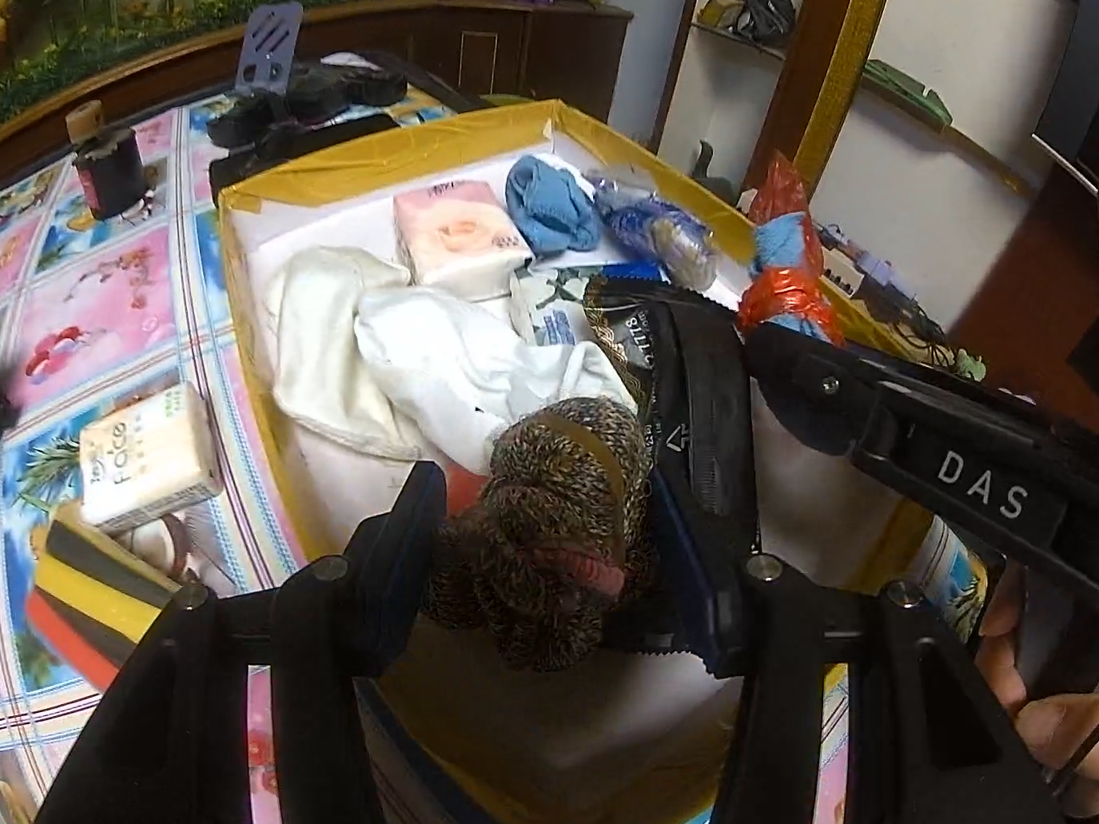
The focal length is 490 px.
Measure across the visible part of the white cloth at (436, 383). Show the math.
Actual size ≈ 6.3 cm
Endpoints: (406, 459), (469, 304)
Size in the image = sqrt((469 - 406)^2 + (459 - 304)^2) = 167 px
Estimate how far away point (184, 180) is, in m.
0.305
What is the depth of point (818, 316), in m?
0.152
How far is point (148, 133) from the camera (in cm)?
37.0
